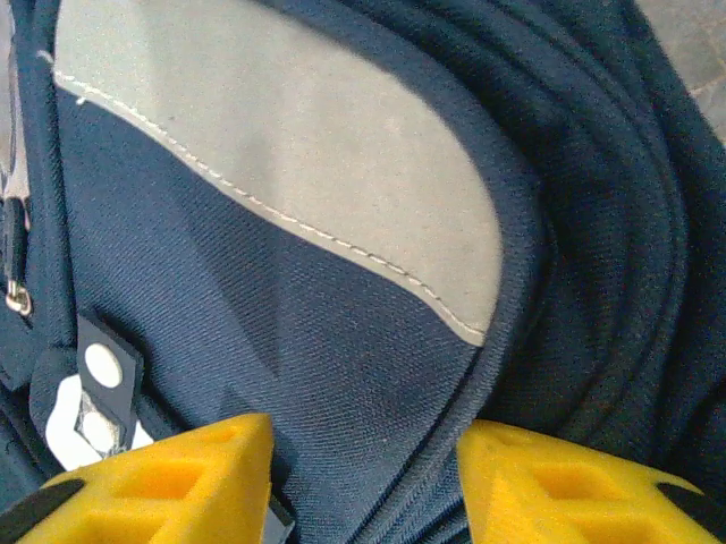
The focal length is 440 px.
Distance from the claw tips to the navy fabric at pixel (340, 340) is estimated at 0.9 in.
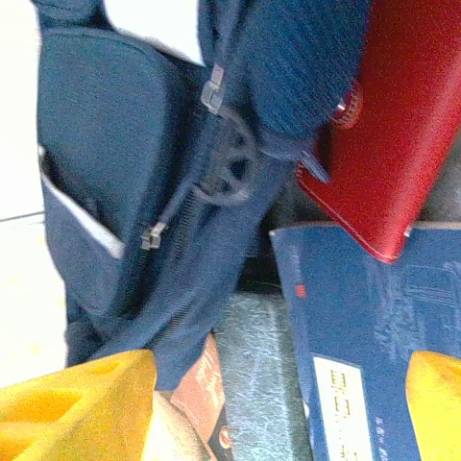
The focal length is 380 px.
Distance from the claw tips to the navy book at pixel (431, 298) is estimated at 3.4 in.
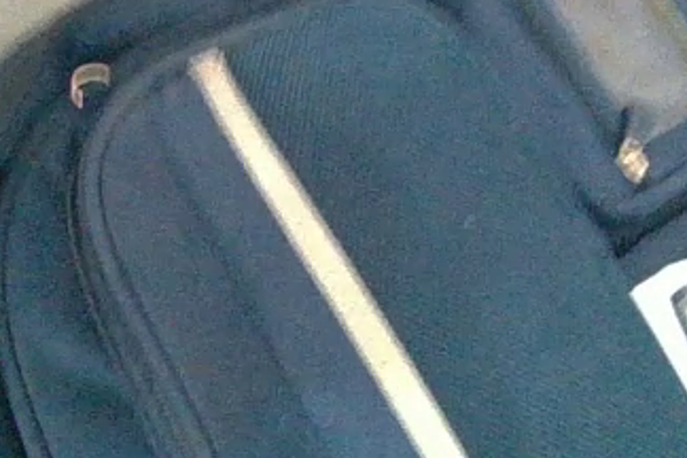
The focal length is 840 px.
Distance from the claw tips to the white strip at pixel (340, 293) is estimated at 5.4 in.
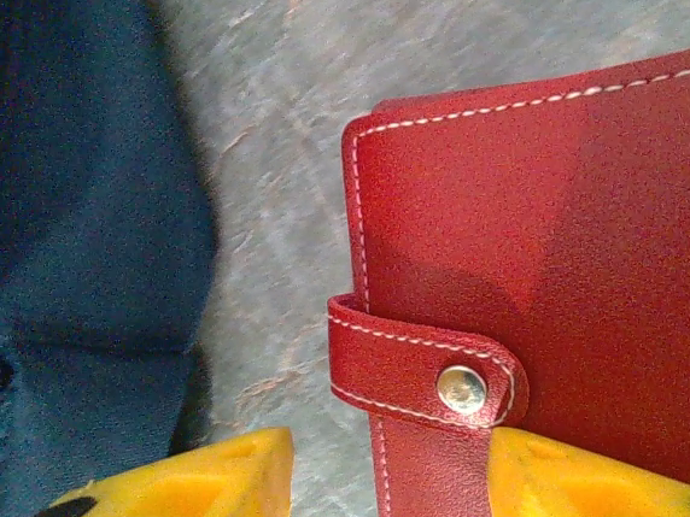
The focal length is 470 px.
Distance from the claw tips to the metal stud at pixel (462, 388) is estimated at 0.8 in.
